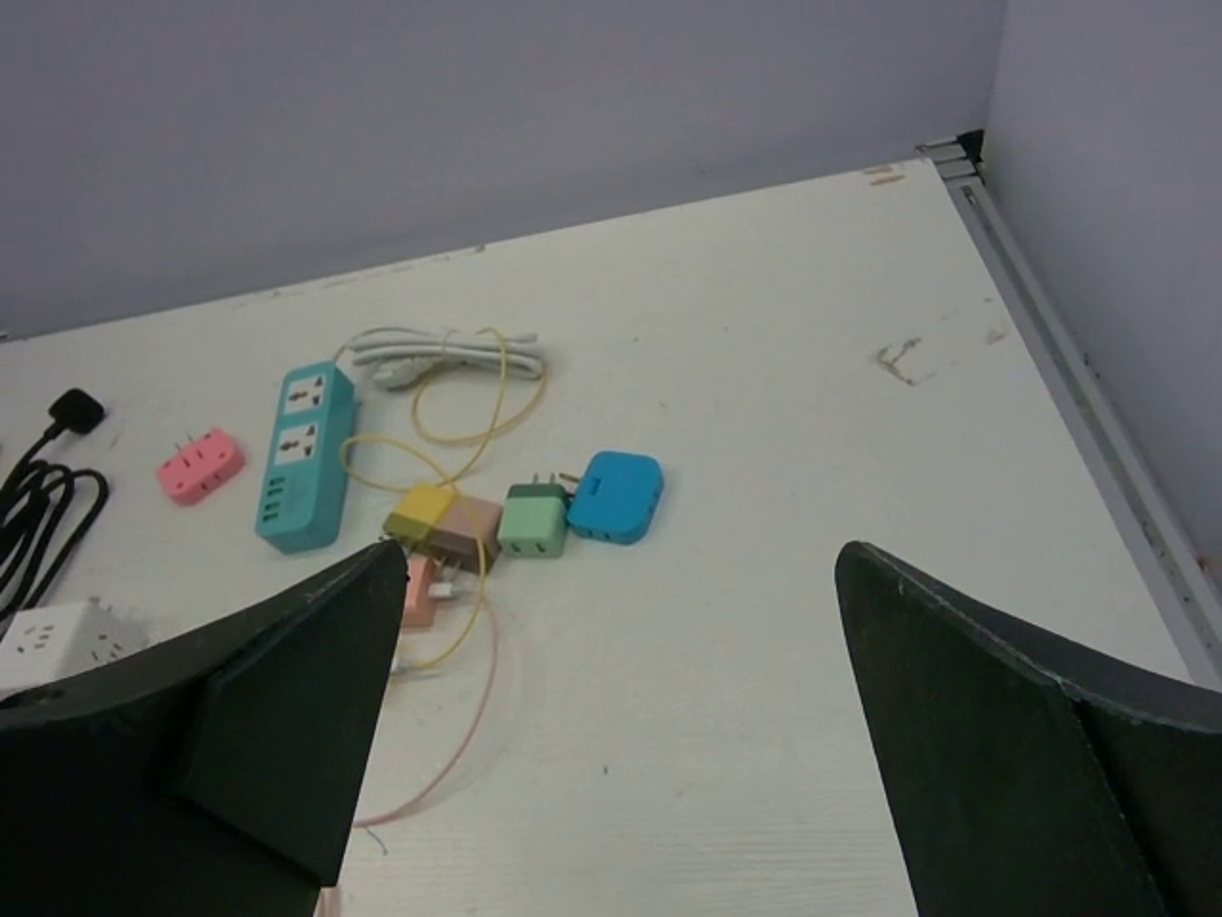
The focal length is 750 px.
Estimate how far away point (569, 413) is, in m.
0.590
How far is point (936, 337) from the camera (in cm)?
55.7
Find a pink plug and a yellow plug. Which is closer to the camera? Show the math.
Pink plug: at (210, 459), depth ~ 62.6 cm
Yellow plug: at (422, 507), depth ~ 52.7 cm
Compare the depths: 52.7 < 62.6
Closer: yellow plug
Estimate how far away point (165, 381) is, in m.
0.741
